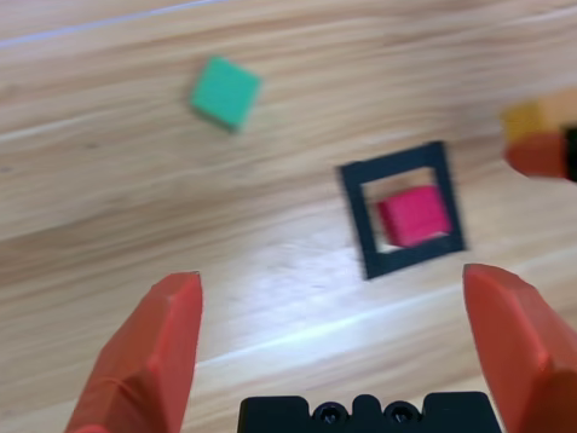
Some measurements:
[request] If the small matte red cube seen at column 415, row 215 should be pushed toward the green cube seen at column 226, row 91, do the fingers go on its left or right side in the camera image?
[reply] right
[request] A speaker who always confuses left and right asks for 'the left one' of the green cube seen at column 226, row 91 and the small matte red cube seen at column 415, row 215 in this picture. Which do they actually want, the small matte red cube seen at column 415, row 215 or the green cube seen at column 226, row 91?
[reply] the small matte red cube
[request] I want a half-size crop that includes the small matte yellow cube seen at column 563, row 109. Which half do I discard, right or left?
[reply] left
